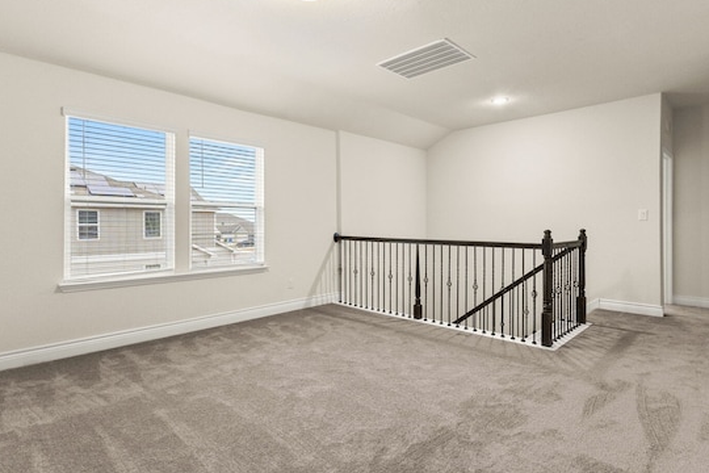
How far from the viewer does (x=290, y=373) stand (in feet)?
9.99

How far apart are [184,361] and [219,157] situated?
2.20 metres

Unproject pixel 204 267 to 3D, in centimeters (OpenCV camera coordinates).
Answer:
(-161, 32, 438)

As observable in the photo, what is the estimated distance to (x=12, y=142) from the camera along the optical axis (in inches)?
125

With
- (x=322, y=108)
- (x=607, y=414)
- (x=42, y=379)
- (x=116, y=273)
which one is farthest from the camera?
(x=322, y=108)

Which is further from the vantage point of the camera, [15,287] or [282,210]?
[282,210]

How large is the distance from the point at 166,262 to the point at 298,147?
2.10m

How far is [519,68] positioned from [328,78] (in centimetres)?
187

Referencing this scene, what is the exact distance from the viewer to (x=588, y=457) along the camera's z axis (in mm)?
1906

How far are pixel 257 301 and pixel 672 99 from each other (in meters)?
5.51

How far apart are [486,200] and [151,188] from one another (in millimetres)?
4517

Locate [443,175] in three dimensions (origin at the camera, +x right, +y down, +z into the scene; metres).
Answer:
(1.48, -1.03, 6.61)

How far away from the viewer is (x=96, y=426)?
231cm

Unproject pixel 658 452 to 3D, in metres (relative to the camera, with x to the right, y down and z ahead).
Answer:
(1.46, 1.04, 1.94)

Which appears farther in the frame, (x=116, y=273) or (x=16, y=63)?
(x=116, y=273)

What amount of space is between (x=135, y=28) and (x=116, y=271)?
2.12 m

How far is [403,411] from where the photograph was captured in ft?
7.89

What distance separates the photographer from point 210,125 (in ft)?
14.2

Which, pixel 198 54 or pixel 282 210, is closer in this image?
pixel 198 54

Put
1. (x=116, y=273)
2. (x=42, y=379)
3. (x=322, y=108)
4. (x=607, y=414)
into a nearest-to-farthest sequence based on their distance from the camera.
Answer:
(x=607, y=414), (x=42, y=379), (x=116, y=273), (x=322, y=108)

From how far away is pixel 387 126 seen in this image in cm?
571

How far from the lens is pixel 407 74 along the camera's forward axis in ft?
12.8

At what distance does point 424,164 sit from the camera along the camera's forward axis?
6.82 metres
